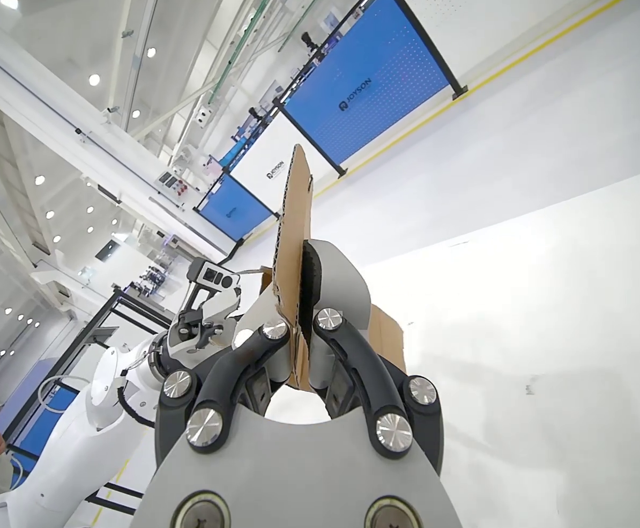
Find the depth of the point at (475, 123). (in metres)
1.827 m

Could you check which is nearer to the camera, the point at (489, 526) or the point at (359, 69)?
the point at (489, 526)

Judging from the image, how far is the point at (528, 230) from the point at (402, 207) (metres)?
1.636 m

